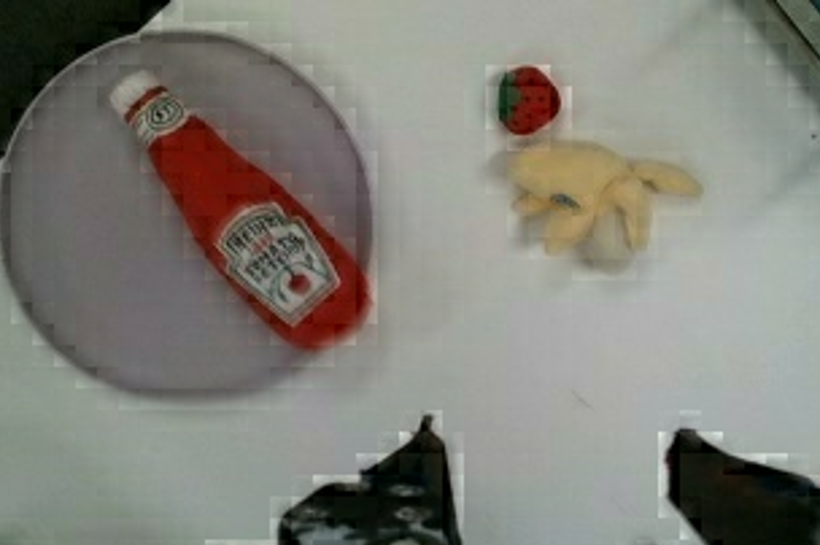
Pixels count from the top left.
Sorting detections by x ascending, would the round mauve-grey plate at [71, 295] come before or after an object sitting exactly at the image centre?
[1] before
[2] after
[1] before

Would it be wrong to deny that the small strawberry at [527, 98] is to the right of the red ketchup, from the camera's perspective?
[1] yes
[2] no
[1] yes

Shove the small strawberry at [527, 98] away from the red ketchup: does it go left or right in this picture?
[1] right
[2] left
[1] right

